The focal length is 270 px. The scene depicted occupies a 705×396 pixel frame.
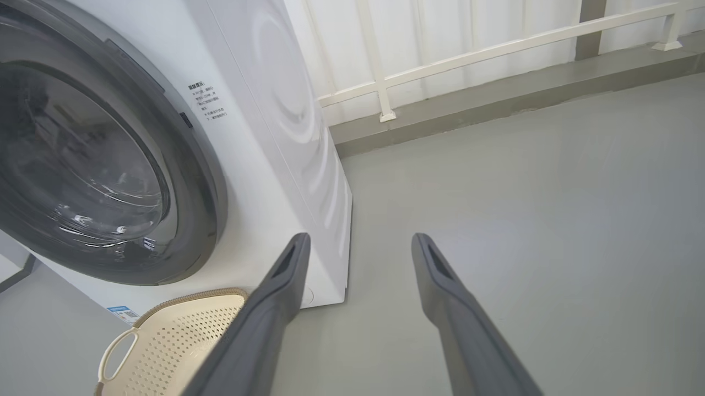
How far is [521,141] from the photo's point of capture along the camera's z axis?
0.891 m

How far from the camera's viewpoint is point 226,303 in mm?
554

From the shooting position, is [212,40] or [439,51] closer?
[212,40]

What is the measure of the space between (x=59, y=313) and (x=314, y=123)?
114.2cm

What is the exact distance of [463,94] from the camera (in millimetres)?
1165

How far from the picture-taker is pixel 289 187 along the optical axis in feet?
1.410

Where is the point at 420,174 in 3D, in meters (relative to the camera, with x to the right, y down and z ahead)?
(0.229, -0.081, 0.913)

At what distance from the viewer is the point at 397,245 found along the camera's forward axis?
26.93 inches

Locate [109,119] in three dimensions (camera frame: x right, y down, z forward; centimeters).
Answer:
(-31.9, -10.4, 33.9)

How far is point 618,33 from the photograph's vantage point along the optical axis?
102.7 cm

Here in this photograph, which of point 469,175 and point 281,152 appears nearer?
point 281,152

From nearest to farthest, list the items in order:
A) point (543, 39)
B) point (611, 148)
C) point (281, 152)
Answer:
point (281, 152) → point (611, 148) → point (543, 39)

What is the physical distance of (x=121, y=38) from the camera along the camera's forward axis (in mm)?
291

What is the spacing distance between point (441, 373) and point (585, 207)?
1.609 ft

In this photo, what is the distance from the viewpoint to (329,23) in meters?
1.005

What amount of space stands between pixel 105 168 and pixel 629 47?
1760 millimetres

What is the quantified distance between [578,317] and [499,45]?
1.029 meters

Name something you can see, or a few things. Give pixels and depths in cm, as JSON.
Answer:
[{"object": "white railing", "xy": [495, 49], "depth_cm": 104.2}]
